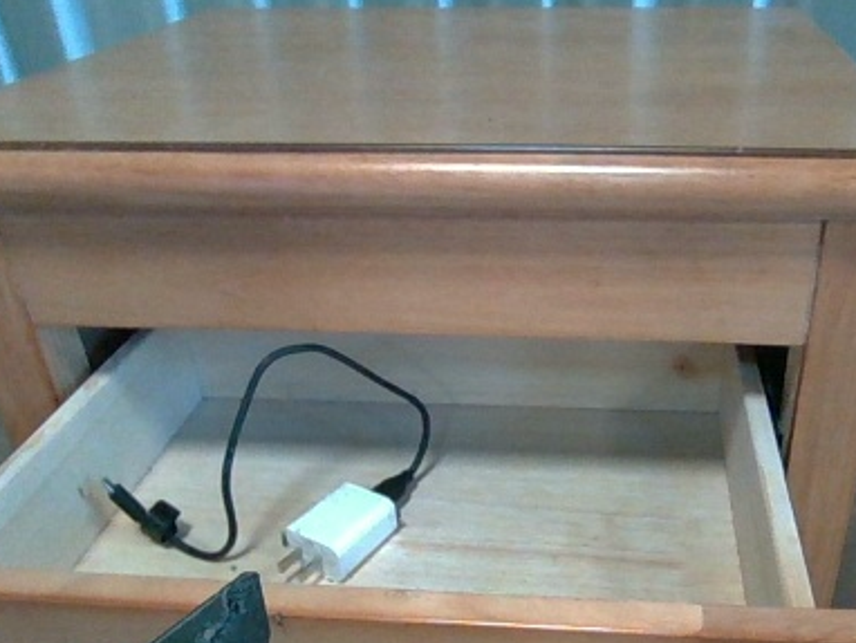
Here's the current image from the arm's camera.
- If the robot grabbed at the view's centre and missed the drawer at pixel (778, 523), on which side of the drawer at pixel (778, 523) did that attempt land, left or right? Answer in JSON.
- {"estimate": "left"}
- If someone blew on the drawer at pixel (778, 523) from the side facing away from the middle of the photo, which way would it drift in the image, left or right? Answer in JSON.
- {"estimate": "left"}
